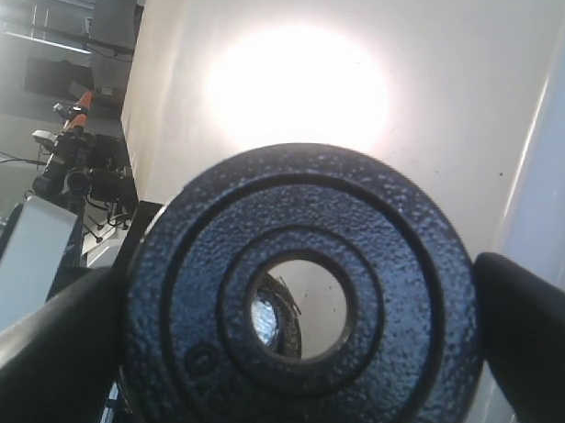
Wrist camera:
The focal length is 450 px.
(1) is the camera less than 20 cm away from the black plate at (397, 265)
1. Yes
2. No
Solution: 1. Yes
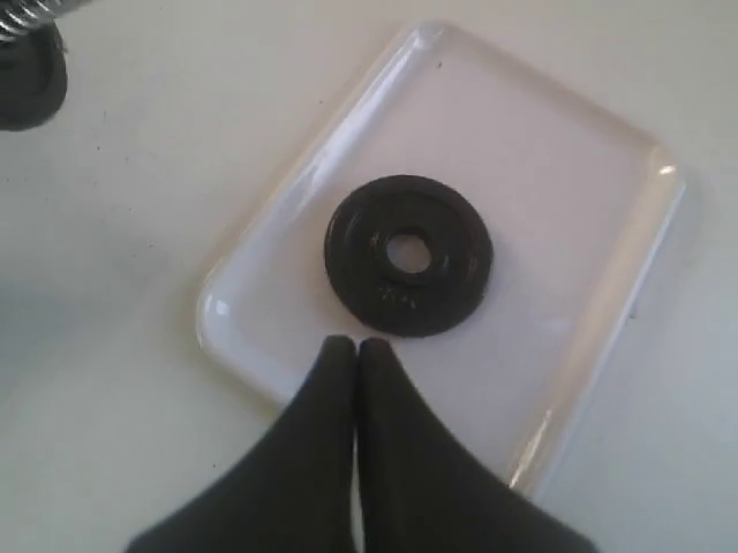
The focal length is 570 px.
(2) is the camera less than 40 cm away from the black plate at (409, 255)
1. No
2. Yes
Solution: 2. Yes
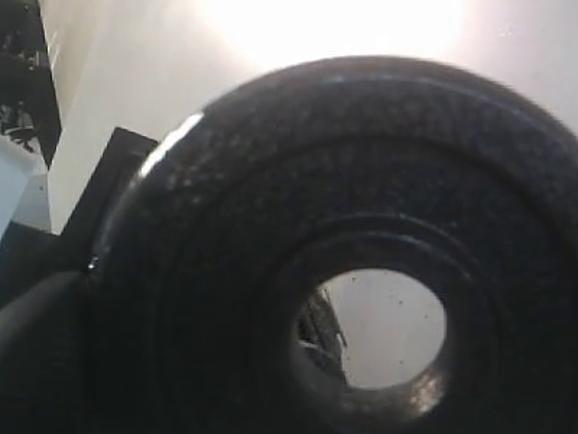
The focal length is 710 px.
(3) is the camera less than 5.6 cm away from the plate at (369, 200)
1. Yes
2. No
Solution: 2. No
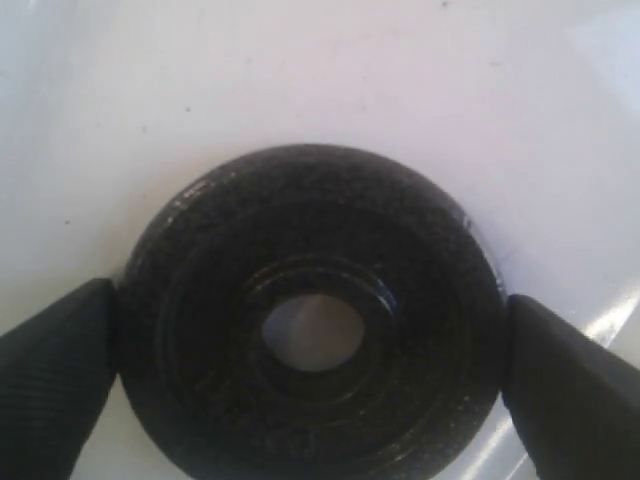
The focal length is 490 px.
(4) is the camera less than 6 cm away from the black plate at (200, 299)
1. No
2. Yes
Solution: 1. No
